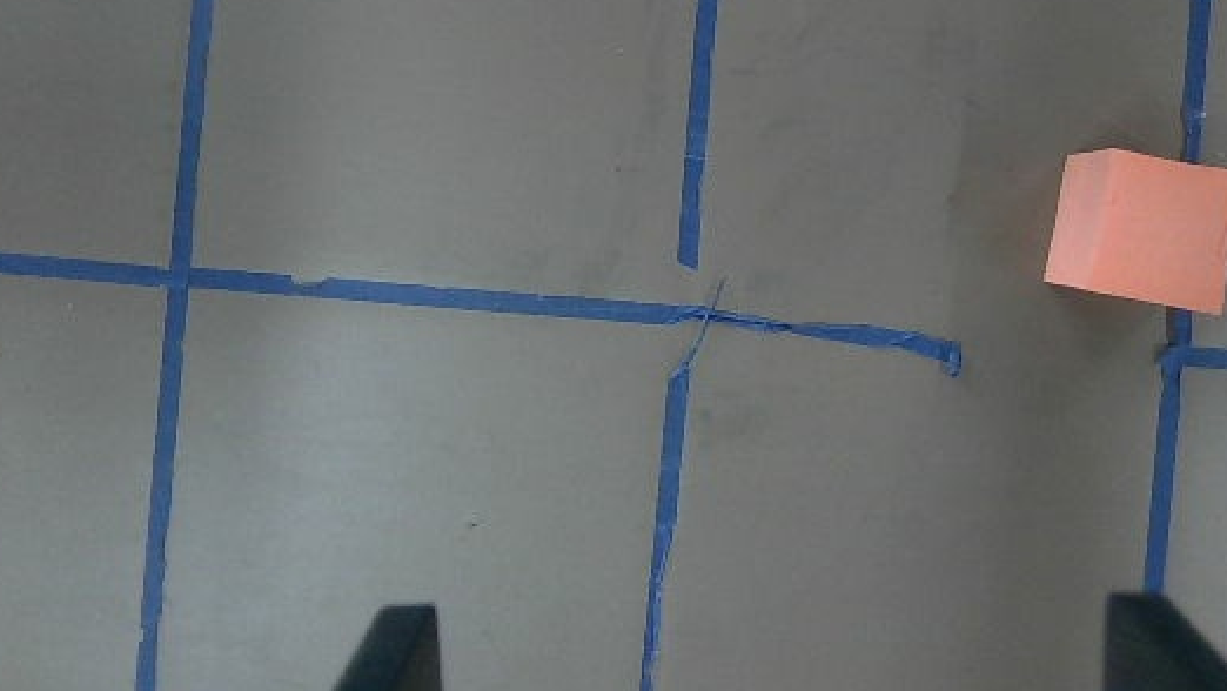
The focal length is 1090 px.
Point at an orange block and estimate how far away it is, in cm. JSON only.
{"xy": [1141, 222], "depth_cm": 46.3}
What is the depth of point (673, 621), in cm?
52.4
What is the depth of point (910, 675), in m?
0.524
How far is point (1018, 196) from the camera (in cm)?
52.3
